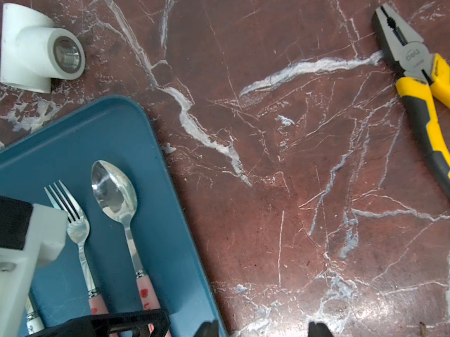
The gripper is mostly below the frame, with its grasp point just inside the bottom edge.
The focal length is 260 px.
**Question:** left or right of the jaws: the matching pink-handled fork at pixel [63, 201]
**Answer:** Confirmed: left.

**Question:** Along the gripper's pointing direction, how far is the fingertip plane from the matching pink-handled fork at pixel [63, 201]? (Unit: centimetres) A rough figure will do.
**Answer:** Approx. 15 cm.

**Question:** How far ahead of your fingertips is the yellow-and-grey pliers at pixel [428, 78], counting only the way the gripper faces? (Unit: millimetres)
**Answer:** About 143 mm, forward only.

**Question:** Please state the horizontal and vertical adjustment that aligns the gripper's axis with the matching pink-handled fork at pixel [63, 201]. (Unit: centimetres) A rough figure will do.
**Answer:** Go 19 cm to the left and 3 cm down.

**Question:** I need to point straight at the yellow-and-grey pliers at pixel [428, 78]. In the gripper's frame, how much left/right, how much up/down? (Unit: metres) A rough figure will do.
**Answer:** To center the yellow-and-grey pliers at pixel [428, 78] on the tool axis, the gripper moves 0.12 m to the right and 0.07 m up.

